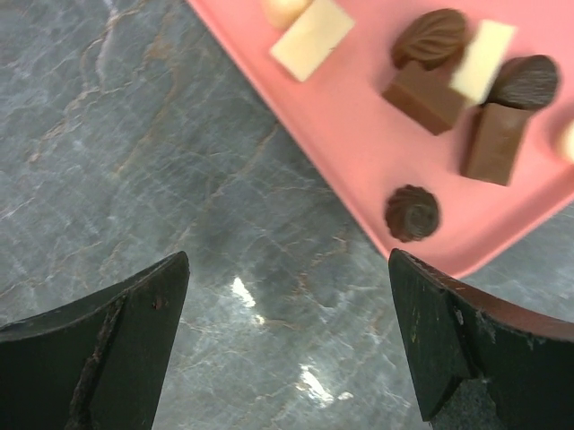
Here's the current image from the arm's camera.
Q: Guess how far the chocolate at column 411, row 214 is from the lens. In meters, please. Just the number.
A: 0.171
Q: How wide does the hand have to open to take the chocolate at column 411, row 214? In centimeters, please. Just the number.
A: 2.6
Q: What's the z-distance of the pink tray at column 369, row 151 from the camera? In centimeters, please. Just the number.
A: 18.1
